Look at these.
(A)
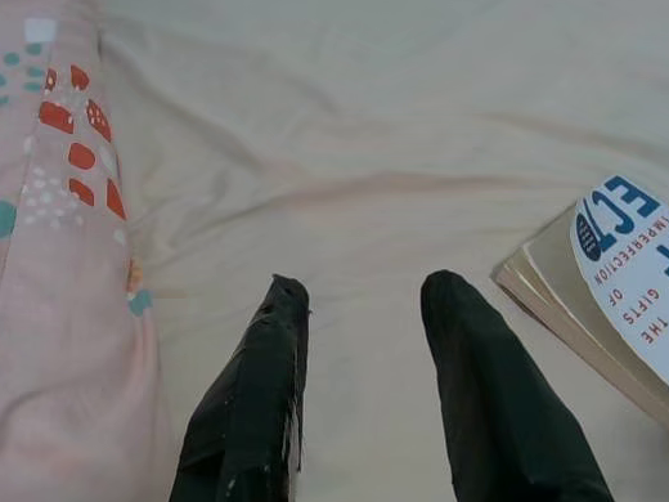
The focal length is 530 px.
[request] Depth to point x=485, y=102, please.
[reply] Its depth is about 51.5 cm.
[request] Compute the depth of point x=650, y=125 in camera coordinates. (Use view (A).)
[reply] Maybe 48.4 cm.
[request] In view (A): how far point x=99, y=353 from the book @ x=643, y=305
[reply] Estimated: 33.8 cm.
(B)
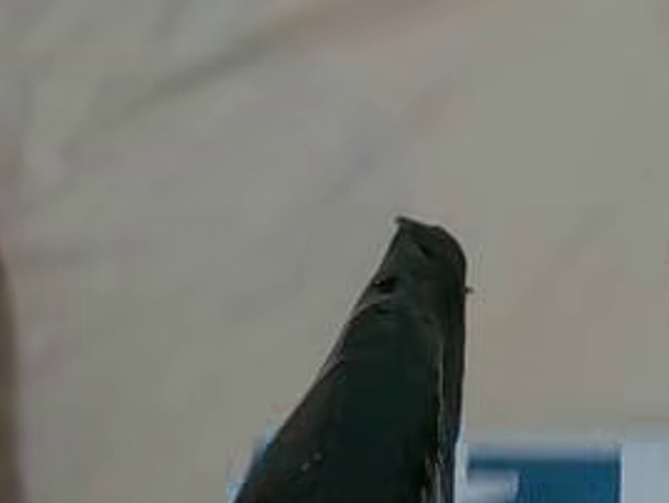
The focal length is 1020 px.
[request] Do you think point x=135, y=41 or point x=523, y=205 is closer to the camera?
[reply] Looks like point x=523, y=205.
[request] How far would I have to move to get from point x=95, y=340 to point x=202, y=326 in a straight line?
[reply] Just about 3.6 cm.
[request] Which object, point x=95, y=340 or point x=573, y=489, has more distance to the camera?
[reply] point x=95, y=340
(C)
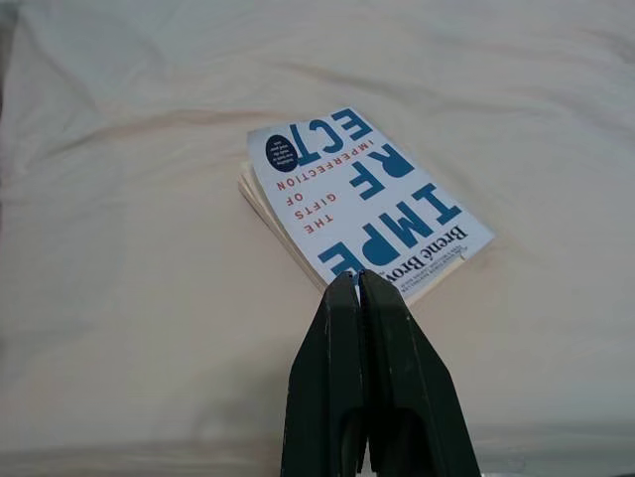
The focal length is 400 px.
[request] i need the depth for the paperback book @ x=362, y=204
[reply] It's roughly 34.9 cm from the lens.
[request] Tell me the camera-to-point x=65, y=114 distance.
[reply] 48.9 cm, roughly.
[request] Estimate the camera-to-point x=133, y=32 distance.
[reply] Depth: 55.5 cm.
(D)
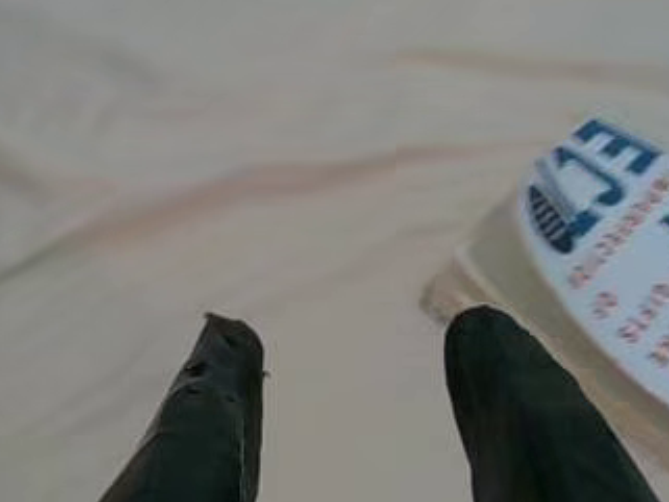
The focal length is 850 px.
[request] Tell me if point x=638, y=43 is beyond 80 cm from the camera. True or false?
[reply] false
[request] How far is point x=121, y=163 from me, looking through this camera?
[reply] The depth is 48.1 cm.
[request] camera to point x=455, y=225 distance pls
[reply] Its depth is about 43.9 cm.
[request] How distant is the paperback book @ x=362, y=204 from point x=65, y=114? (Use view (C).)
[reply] Just about 39.3 cm.
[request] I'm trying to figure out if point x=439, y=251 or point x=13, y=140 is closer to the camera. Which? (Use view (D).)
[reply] Point x=439, y=251 is nearer the lens.
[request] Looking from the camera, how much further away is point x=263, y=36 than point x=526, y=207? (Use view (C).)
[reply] Around 16.7 cm deeper.
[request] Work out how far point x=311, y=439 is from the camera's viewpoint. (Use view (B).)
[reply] Maybe 7.3 cm.
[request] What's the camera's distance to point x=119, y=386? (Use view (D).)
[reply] Looks like 39.8 cm.
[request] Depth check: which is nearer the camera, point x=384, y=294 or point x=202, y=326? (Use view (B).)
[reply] Point x=384, y=294 is closer to the camera.
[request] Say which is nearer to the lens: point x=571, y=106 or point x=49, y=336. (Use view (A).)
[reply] The nearer one is point x=49, y=336.
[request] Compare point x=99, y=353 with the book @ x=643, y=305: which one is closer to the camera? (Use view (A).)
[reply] Looks like point x=99, y=353.
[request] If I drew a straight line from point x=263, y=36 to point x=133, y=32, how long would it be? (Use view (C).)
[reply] 19.1 cm or so.
